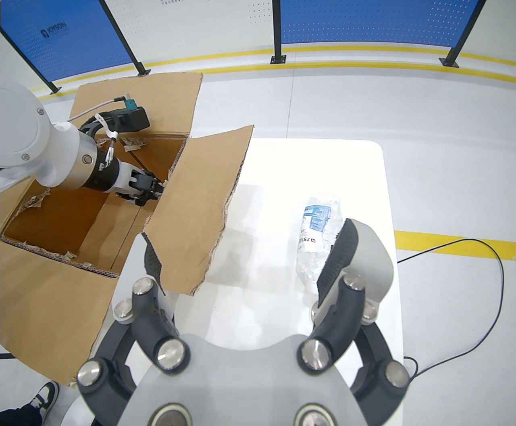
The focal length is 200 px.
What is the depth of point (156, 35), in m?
1.774
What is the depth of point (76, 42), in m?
1.822
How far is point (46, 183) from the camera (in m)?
0.218
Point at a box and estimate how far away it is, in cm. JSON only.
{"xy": [65, 246], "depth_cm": 41.3}
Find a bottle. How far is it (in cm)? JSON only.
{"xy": [321, 224], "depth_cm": 34.1}
